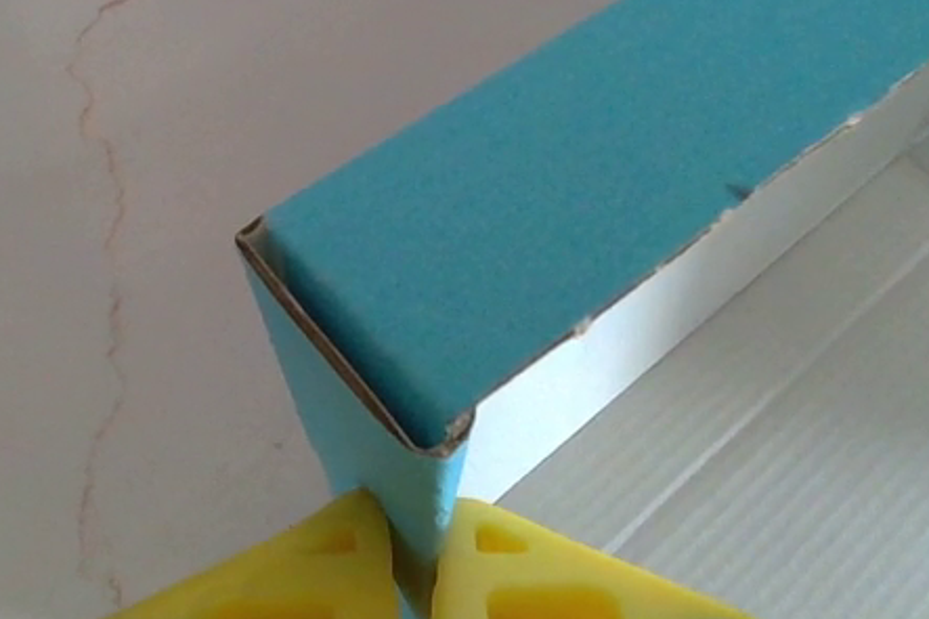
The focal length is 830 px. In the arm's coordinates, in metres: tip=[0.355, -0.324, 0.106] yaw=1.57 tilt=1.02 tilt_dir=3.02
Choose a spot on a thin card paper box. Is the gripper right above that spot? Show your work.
Thin card paper box: at (466, 290)
Where the gripper would land: (417, 545)
Gap right in the image ~ -0.003 m
Gap up in the image ~ 0.012 m
Image right, in the arm's axes = (cos(yaw), sin(yaw)) = (cos(1.57), sin(1.57)) = (0.001, 1.000)
Image up, in the arm's axes = (-sin(yaw), cos(yaw)) = (-1.000, 0.001)
Move = gap right * image right + gap up * image up = -0.003 * (0.001, 1.000) + 0.012 * (-1.000, 0.001) = (-0.012, -0.003) m
New position = tip + move = (0.355, -0.324) + (-0.012, -0.003) = (0.343, -0.327) m
Distance to move = sqrt((-0.012)**2 + (-0.003)**2) = 0.012 m
Lined up (within 0.02 m)? 0.012 < 0.02, so yes
